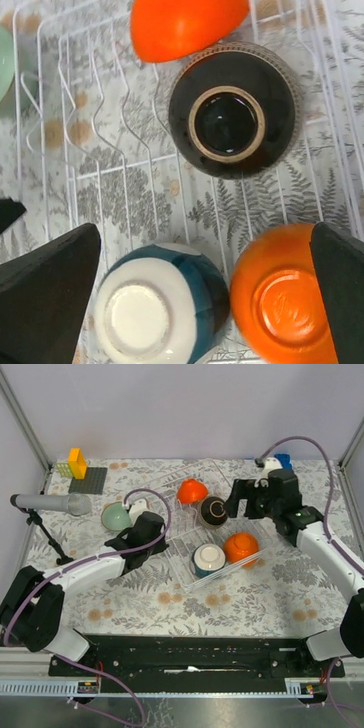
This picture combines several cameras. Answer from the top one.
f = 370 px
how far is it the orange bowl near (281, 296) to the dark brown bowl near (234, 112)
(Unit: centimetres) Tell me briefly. Straight line: 13.0 cm.
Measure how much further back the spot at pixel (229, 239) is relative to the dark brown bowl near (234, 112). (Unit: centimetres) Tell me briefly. Looks like 9.8 cm.
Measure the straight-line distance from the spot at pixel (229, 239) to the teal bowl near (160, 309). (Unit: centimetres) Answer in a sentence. I get 10.6 cm.
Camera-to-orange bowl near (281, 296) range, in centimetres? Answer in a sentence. I'd estimate 24.7 cm.
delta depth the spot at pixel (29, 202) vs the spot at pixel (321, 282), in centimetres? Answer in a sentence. The spot at pixel (29, 202) is 32.5 cm farther back.
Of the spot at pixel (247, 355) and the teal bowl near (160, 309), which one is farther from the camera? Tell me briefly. The spot at pixel (247, 355), by depth.
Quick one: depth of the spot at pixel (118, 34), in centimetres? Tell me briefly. Approximately 43.9 cm.
